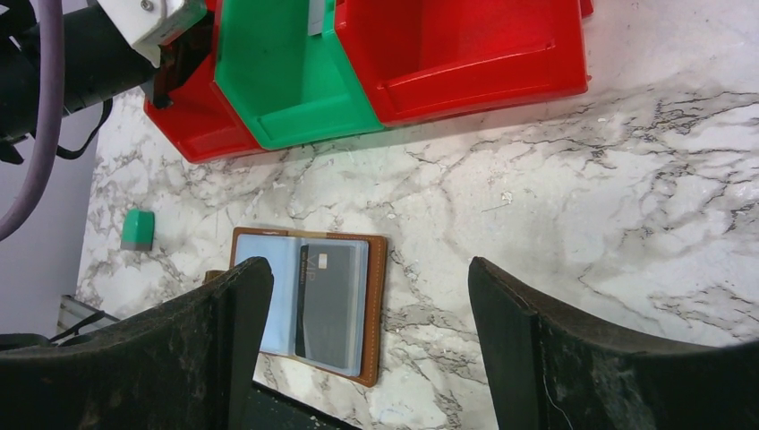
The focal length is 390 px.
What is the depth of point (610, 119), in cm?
20.0
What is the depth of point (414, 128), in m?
0.272
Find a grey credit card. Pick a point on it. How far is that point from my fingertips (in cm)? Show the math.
Where the fingertips would meet: at (368, 266), depth: about 14.9 cm
Grey credit card: at (325, 327), depth: about 28.3 cm
Forward = object depth - fingertip depth = 28.3 - 14.9 = 13.4 cm
Right of the fingertips: about -3.6 cm
Down from the fingertips: about 6.1 cm
Distance = sqrt(forward^2 + right^2 + down^2) = sqrt(13.4^2 + (-3.6)^2 + 6.1^2) = 15.2 cm
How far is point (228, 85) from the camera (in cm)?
28.1
